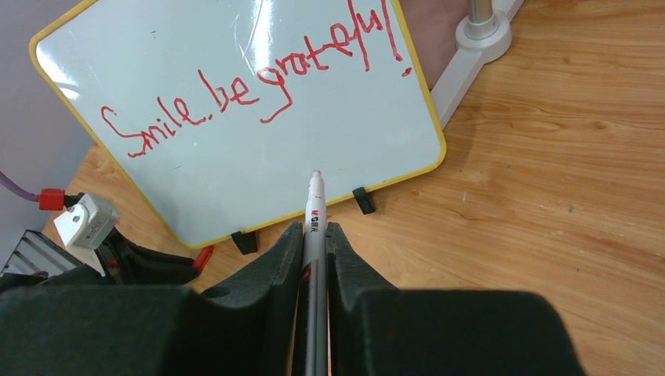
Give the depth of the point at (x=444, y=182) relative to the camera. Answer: roughly 36.0 cm
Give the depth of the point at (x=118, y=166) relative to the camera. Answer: roughly 38.9 cm
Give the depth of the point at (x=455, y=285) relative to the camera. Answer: roughly 32.0 cm
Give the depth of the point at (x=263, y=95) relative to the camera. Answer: roughly 32.6 cm
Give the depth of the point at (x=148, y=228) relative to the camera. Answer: roughly 53.4 cm
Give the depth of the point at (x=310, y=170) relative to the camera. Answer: roughly 36.0 cm
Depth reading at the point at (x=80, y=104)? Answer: roughly 35.5 cm
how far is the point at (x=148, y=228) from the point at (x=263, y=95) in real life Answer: roughly 34.3 cm
